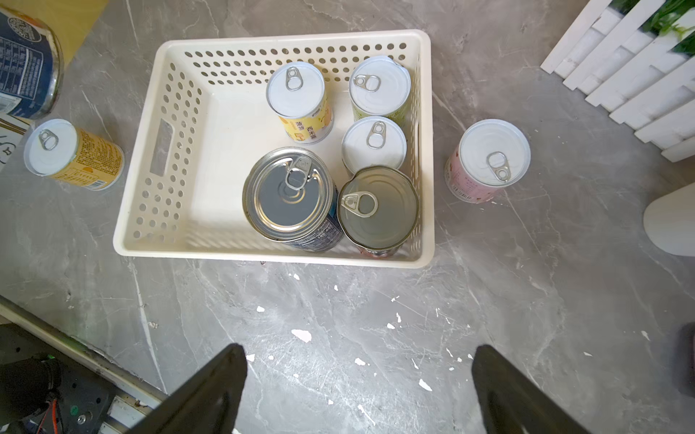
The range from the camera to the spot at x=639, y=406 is 26.1 cm.
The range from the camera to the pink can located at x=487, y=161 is 26.7 cm.
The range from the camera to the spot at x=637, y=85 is 28.4 cm.
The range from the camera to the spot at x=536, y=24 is 36.9 cm.
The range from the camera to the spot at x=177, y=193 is 33.5 cm.
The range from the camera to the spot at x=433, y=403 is 27.9 cm.
